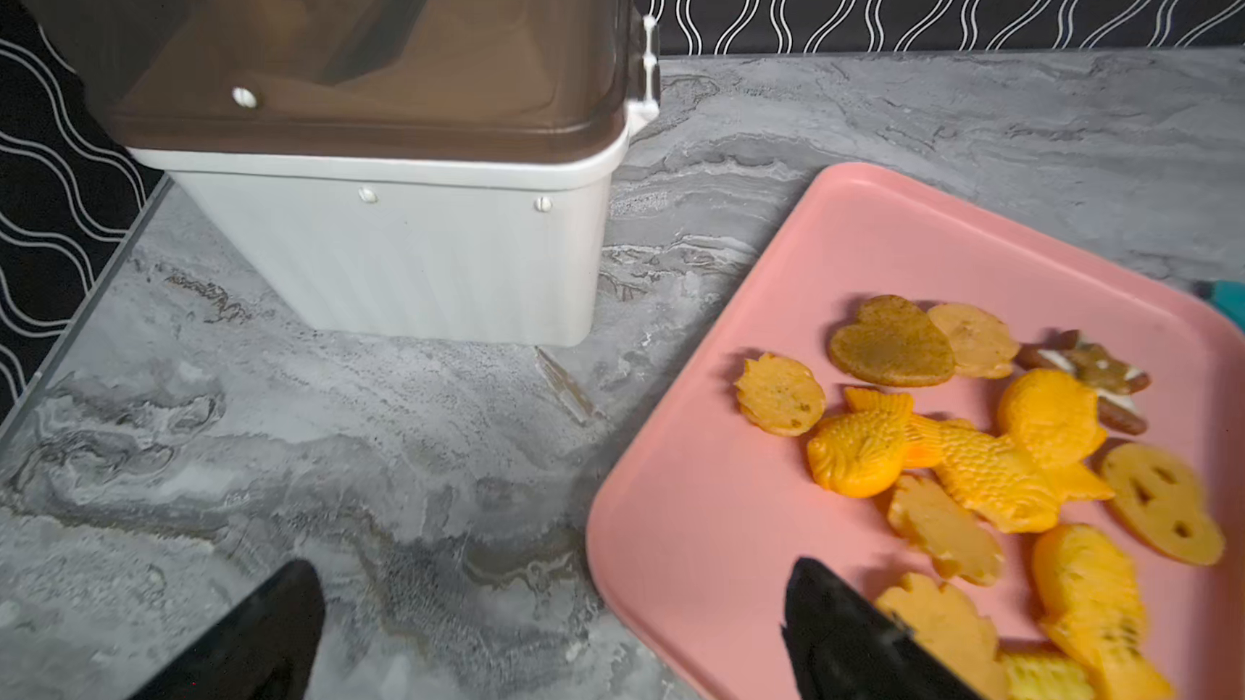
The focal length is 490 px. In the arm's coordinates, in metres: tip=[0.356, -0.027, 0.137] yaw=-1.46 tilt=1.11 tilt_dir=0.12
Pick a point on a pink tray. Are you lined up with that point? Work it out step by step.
Pink tray: pixel (709, 511)
Where the gripper would land if lowered straight down: (562, 649)
Gap right in the image ≈ 0.067 m
Gap up in the image ≈ 0.048 m
Image right, in the arm's axes = (cos(yaw), sin(yaw)) = (cos(-1.46), sin(-1.46)) = (0.111, -0.994)
Image up, in the arm's axes = (-sin(yaw), cos(yaw)) = (0.994, 0.111)
Move = gap right · image right + gap up · image up = 0.067 · (0.111, -0.994) + 0.048 · (0.994, 0.111) = (0.055, -0.061) m
New position = tip + move = (0.356, -0.027) + (0.055, -0.061) = (0.411, -0.088) m
Length of the move = √(0.055² + (-0.061)²) = 0.082 m
Lined up (within 0.02 m)? 0.082 ≥ 0.02, so no
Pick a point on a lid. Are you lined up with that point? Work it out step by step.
Lid: pixel (356, 31)
Where the gripper would land if lowered straight down: (562, 649)
Gap right in the image ≈ -0.052 m
Gap up in the image ≈ 0.119 m
Image right, in the arm's axes = (cos(yaw), sin(yaw)) = (cos(-1.46), sin(-1.46)) = (0.111, -0.994)
Image up, in the arm's axes = (-sin(yaw), cos(yaw)) = (0.994, 0.111)
Move = gap right · image right + gap up · image up = -0.052 · (0.111, -0.994) + 0.119 · (0.994, 0.111) = (0.113, 0.065) m
New position = tip + move = (0.356, -0.027) + (0.113, 0.065) = (0.469, 0.038) m
Length of the move = √(0.113² + 0.065²) = 0.130 m
Lined up (within 0.02 m)? 0.130 ≥ 0.02, so no
